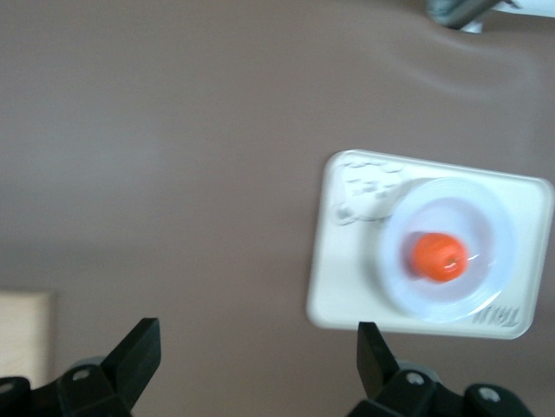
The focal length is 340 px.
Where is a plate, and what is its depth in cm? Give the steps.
Location: (486, 221)
Edges: (447, 178), (447, 321)
Span in pixels = 321 - 178 = 143 px
Real span ≈ 22.7 cm
Depth = focal length · real span / span in pixels = 340 · 22.7 / 143 = 54.0 cm
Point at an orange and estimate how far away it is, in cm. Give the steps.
Location: (438, 255)
Edges: (429, 280), (449, 235)
Span in pixels = √((449 - 429)² + (280 - 235)²) = 49 px
Real span ≈ 7.2 cm
Depth = focal length · real span / span in pixels = 340 · 7.2 / 49 = 50.0 cm
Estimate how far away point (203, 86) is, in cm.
47.0
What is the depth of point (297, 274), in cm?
50.8
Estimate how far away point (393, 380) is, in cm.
10.5
